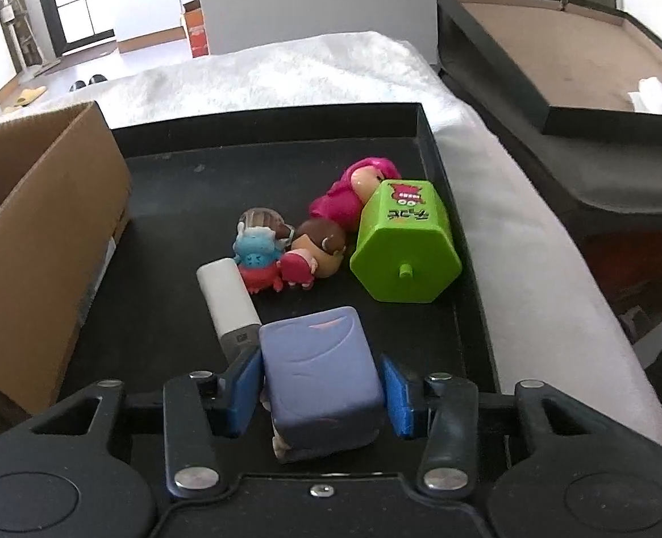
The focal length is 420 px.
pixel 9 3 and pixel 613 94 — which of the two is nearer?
pixel 613 94

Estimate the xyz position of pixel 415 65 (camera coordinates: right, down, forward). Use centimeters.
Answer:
(9.6, -22.8, 43.1)

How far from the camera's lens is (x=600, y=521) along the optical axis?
0.138ft

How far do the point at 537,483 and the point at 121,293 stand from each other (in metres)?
0.240

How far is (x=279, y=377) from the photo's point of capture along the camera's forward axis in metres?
0.122

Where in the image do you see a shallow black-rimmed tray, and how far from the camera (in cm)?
(566, 50), 45.0 cm

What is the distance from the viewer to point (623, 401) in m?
0.157

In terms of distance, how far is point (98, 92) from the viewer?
19.77 inches

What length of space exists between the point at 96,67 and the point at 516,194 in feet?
8.287

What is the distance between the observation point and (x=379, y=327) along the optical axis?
0.678 ft

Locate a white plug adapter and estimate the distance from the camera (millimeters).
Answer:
(229, 297), 182 millimeters

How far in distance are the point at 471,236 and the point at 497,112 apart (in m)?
0.248

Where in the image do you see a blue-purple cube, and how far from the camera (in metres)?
(319,380), 0.120 metres

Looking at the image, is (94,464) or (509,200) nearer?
(94,464)

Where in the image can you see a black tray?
(265, 130)

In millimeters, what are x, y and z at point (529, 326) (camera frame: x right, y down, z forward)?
(99, 29, 193)

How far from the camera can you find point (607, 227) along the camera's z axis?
30.8 cm

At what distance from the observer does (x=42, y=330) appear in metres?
0.161

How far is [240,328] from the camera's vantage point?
0.170m

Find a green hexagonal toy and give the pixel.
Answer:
(405, 249)

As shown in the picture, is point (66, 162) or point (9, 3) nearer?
point (66, 162)

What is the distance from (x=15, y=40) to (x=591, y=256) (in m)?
3.199
